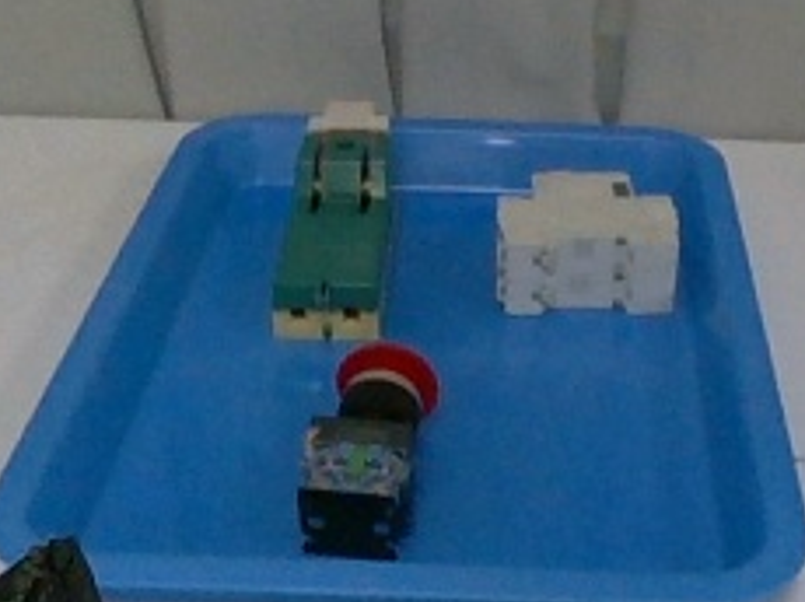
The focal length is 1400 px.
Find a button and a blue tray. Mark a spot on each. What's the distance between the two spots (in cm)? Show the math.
Button: pixel (362, 453), depth ≈ 46.9 cm
Blue tray: pixel (551, 488), depth ≈ 50.4 cm
Gap across the image ≈ 6.7 cm
Depth gap = 50.4 − 46.9 = 3.5 cm
Distance = √(gap across the image² + depth gap²) = √(6.7² + 3.5²) = 7.6 cm
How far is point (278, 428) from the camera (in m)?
0.53
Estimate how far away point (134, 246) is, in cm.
58.8
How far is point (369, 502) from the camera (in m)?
0.45
